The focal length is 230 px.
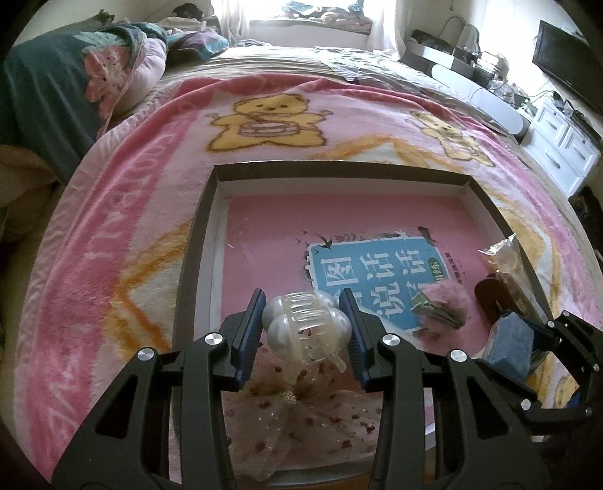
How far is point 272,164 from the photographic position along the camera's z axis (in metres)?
0.200

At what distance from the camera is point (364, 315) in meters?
0.095

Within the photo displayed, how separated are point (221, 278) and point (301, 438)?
121 millimetres

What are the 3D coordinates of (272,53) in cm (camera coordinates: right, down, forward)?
(-13.9, -89.5, 84.3)

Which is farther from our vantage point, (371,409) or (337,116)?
(337,116)

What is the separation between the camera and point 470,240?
0.683 ft

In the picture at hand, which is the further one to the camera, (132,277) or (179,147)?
(179,147)

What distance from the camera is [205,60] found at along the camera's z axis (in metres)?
0.721

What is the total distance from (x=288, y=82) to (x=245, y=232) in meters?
0.411

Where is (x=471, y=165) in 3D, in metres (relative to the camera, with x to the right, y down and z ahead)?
(0.307, -0.135, 0.321)

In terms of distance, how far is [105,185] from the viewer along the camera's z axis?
21.9 cm

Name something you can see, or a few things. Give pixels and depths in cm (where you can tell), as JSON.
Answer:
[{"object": "shallow dark-rimmed box", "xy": [196, 234], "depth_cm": 14.8}, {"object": "white dresser", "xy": [565, 151]}, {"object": "pink bear blanket", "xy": [151, 170], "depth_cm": 23.9}, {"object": "brown hair clip", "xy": [494, 302], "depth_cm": 14.7}, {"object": "sheer spotted bow", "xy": [302, 415], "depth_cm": 8.8}, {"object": "pink book", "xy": [283, 226], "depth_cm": 19.8}]

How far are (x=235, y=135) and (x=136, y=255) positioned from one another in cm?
20.7

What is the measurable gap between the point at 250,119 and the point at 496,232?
374 millimetres

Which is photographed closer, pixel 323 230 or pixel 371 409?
pixel 371 409

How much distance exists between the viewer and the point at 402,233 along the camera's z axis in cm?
20.3

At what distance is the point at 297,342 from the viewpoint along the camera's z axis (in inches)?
3.09

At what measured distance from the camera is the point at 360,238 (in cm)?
19.7
